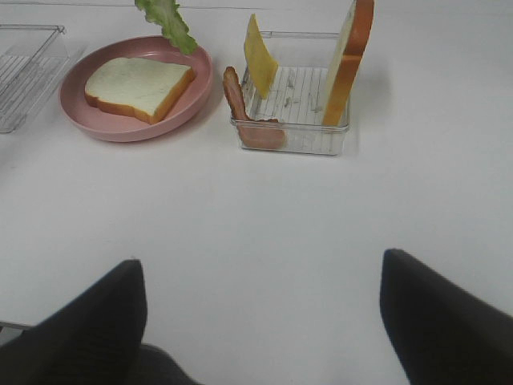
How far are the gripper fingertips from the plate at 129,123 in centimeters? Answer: About 44.1 cm.
